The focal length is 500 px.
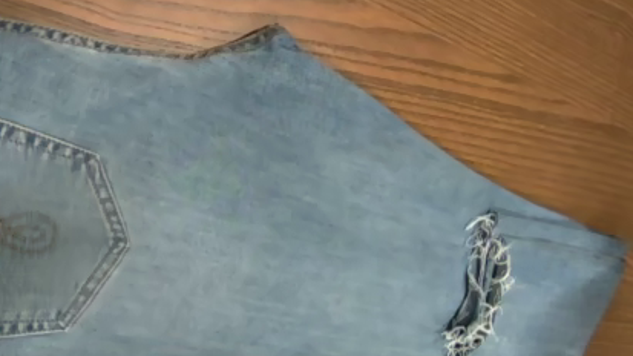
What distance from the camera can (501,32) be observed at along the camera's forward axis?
455 mm

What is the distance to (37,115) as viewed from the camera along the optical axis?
254mm

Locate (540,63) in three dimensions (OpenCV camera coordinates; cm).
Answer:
(19.7, -10.1, 48.4)

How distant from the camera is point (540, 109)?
49.1 cm

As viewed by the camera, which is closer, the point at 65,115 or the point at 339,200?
the point at 65,115

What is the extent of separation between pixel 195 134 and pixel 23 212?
0.11m

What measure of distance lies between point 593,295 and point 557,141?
18.6 cm

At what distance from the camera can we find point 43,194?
0.27m

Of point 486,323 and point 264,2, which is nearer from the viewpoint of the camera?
point 264,2

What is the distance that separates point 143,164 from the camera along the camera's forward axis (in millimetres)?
302

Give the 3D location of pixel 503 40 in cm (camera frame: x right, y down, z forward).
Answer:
(15.6, -11.5, 45.7)

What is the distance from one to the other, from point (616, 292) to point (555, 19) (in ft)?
1.03

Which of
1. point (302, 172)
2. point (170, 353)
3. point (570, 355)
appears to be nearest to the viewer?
point (170, 353)

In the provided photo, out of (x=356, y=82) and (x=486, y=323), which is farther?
(x=486, y=323)

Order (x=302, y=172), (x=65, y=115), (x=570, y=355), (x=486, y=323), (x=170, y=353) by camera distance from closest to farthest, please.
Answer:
1. (x=65, y=115)
2. (x=170, y=353)
3. (x=302, y=172)
4. (x=486, y=323)
5. (x=570, y=355)

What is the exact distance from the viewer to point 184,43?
0.32m

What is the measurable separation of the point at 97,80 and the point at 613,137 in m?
0.51

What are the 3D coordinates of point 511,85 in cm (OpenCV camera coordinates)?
(16.7, -8.0, 46.7)

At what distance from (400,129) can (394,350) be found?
0.610ft

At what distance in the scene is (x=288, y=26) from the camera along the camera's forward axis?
0.35 meters

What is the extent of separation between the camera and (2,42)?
0.24 m

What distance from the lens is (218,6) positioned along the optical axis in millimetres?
323

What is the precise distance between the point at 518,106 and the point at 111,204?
0.36m
